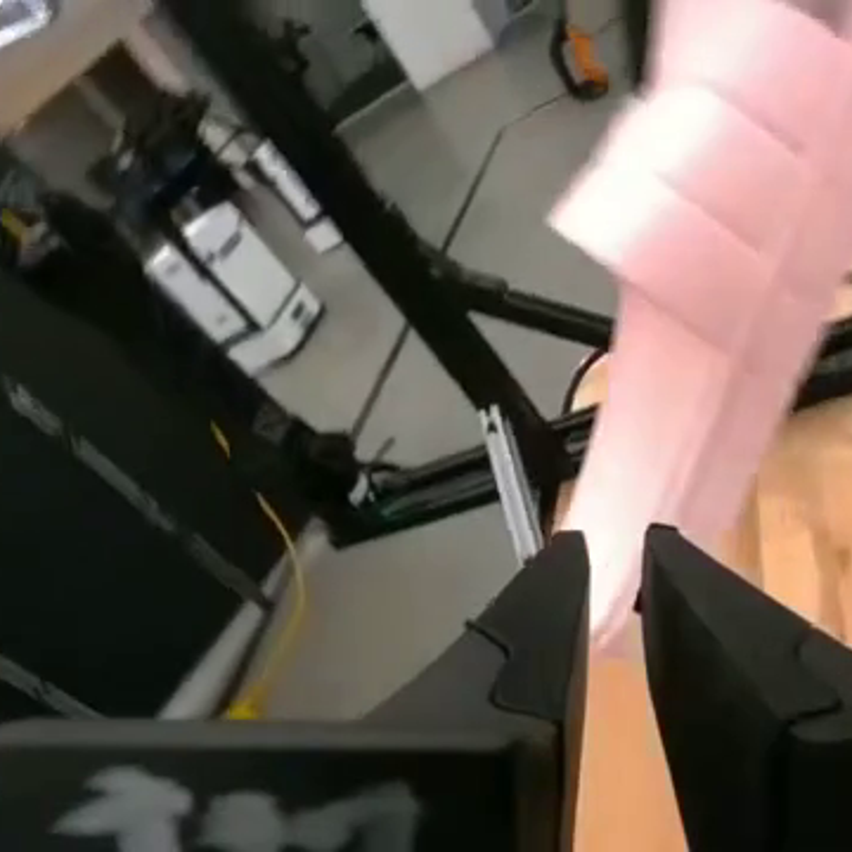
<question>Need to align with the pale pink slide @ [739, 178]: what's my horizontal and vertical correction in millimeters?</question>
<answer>36 to the right, then 48 up</answer>
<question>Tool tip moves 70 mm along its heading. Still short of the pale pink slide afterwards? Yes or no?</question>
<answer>yes</answer>
